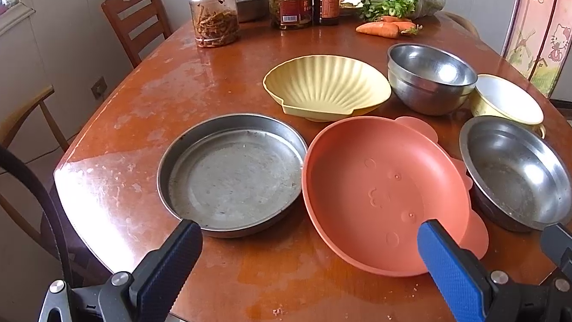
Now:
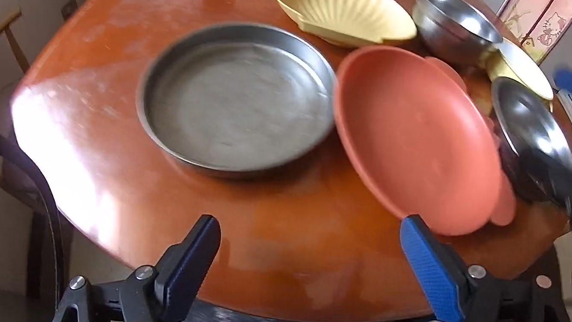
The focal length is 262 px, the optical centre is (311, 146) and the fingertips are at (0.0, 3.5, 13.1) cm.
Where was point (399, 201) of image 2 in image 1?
[363, 251]
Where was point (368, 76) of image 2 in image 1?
[338, 146]
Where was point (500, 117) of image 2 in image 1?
[466, 159]
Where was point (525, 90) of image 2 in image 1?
[506, 122]
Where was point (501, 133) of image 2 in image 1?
[470, 175]
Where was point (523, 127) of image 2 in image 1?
[511, 158]
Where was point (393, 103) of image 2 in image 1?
[363, 165]
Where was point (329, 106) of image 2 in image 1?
[303, 177]
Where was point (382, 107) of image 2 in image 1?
[352, 171]
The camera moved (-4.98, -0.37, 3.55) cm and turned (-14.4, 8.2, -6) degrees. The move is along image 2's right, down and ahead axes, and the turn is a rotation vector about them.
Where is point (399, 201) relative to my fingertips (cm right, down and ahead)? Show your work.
Match in image 1: (363, 251)
Lens distortion: small
Corrected for the turn = (363, 251) rotated by (14.4, -8.2, 6) degrees = (316, 182)
Shift in x = 316 - 399 = -83 px
Pixels from centre = 316 - 311 = 5 px
Depth = (focal length * move right - pixels from centre * move ahead) / shift = (262 * (-4.98) - 5 * 3.55) / (-83) = (-1304.76 - 17.75) / (-83) = -1322.51 / (-83) = 15.9 cm
Right of the camera: about 5.6 cm
Down from the camera: about 3.5 cm
From the fingertips = (right, down, depth) - fingertips = (5.6, 3.5, 15.9) - (0.0, 3.5, 13.1) = (5.6, 0.0, 2.8) cm
Between the fingers? no
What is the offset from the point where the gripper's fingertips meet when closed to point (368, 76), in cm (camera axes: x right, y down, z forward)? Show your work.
Match in image 1: (338, 146)
Lens distortion: small
Corrected for the turn = (338, 146) rotated by (14.4, -8.2, 6) degrees = (304, 80)
Shift in x = 304 - 368 = -64 px
Pixels from centre = 304 - 311 = -7 px
Depth = (focal length * move right - pixels from centre * move ahead) / shift = (262 * (-4.98) - (-7) * 3.55) / (-64) = (-1304.76 - (-24.85)) / (-64) = -1279.91 / (-64) = 20.0 cm
Right of the camera: about 4.5 cm
Down from the camera: about -5.5 cm
From the fingertips = (right, down, depth) - fingertips = (4.5, -5.5, 20.0) - (0.0, 3.5, 13.1) = (4.5, -9.0, 6.9) cm
Between the fingers? no
